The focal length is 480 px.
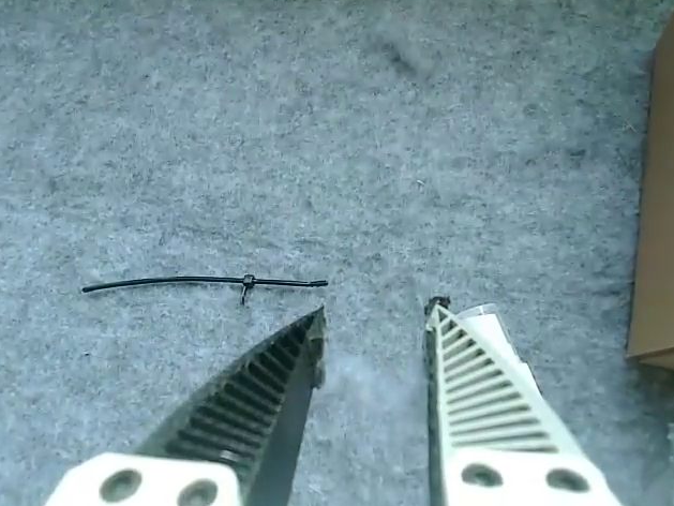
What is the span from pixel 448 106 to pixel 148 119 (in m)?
0.148

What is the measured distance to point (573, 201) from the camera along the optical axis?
20.8 cm

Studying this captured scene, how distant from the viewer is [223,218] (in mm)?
223

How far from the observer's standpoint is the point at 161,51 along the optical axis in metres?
0.257

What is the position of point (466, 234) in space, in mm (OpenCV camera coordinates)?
(56, -8, 208)

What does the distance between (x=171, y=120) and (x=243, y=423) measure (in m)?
0.191

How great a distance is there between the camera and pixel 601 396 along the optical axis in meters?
0.183

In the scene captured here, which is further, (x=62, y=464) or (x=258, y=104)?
(x=258, y=104)

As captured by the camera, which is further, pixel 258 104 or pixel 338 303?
pixel 258 104

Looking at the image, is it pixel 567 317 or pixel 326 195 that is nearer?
pixel 567 317

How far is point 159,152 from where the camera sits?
0.238 m

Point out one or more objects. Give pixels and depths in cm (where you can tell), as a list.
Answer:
- table (318, 125): 23.3 cm
- black tie (249, 281)

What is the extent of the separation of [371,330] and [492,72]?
0.447ft

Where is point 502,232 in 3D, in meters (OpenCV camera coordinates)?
(0.071, -0.009, 0.207)

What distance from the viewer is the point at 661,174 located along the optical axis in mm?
189

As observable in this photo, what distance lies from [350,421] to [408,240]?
0.258 ft

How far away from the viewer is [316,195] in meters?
0.222

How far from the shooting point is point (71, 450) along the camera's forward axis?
19.9 cm
